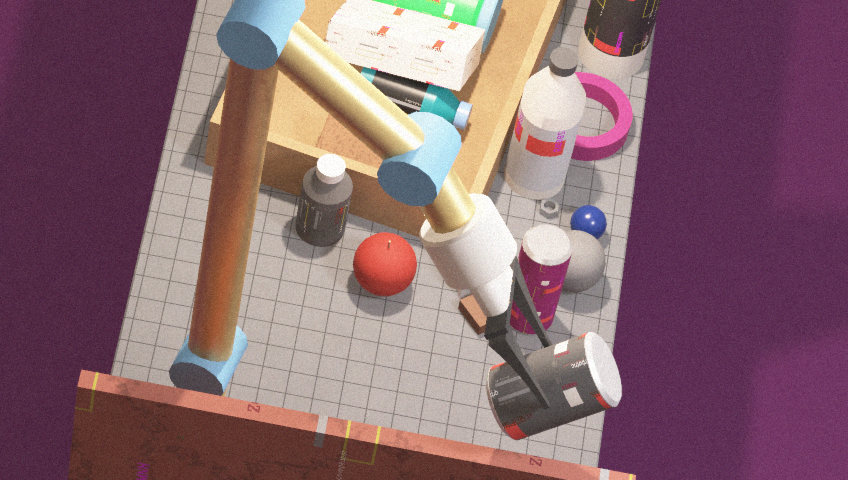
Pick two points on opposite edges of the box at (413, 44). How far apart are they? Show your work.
True size ~ 17.1 cm
Endpoints: (328, 23), (478, 61)
Apparent size = sqrt((478 - 328)**2 + (61 - 23)**2) = 155 px
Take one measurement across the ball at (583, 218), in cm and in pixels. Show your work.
True size ~ 3.9 cm
Endpoints: (572, 214), (606, 226)
Apparent size = sqrt((606 - 572)**2 + (226 - 214)**2) = 36 px
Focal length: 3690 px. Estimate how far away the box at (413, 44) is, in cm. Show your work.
Depth = focal length * true size / apparent size = 3690 * 17.1 / 155 = 407.1 cm
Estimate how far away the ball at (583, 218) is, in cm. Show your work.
Depth = focal length * true size / apparent size = 3690 * 3.9 / 36 = 399.8 cm
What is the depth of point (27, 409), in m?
4.687
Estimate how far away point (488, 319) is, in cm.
338.9
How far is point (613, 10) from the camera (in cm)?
406.4
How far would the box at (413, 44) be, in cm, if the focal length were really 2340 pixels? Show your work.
Depth = focal length * true size / apparent size = 2340 * 17.1 / 155 = 258.2 cm
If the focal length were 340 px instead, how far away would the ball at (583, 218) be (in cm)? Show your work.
Depth = focal length * true size / apparent size = 340 * 3.9 / 36 = 36.8 cm
